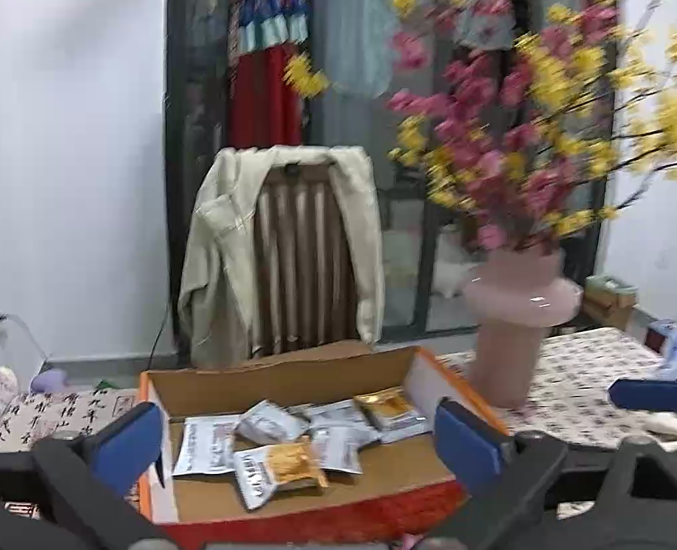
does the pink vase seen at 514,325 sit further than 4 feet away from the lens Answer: no
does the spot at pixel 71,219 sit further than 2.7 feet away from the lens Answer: yes
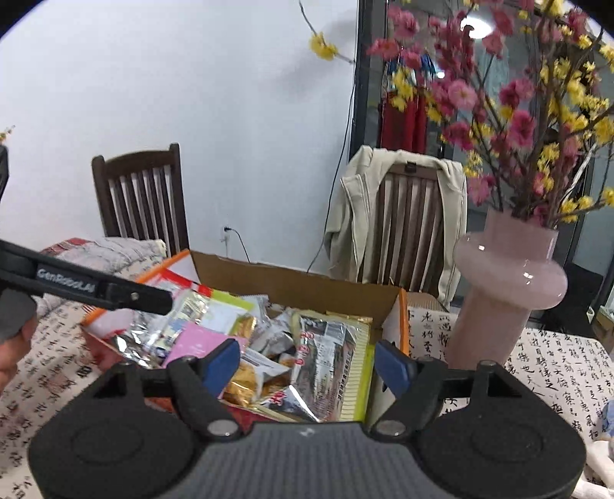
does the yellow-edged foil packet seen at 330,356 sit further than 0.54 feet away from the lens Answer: yes
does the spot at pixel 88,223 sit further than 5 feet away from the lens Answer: no
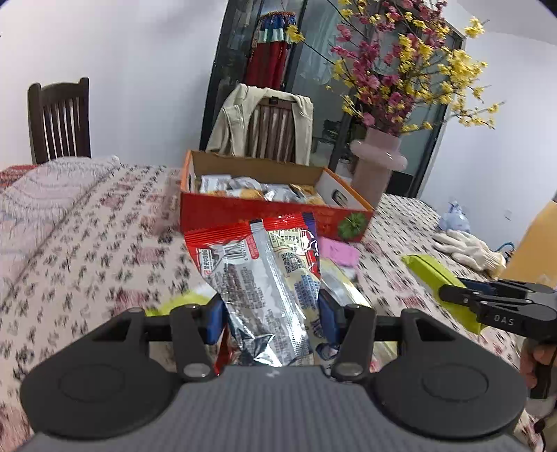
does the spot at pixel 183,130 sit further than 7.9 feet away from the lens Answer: no
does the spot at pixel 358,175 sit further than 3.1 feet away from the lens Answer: no
